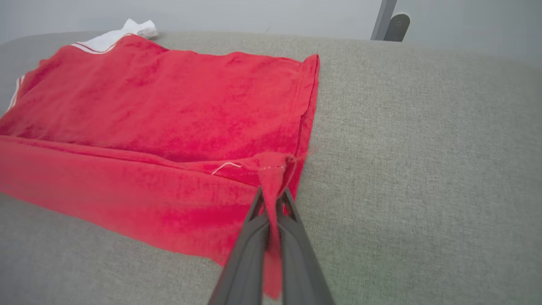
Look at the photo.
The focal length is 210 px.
the spot at pixel (x=141, y=117) distance from lens: 23 cm
closer to camera (the spot at pixel (x=416, y=271) vs the spot at pixel (x=54, y=208)): the spot at pixel (x=416, y=271)
the spot at pixel (x=81, y=231) distance from lens: 19 cm
more distant of the spot at pixel (x=323, y=209) / the spot at pixel (x=58, y=105): the spot at pixel (x=58, y=105)
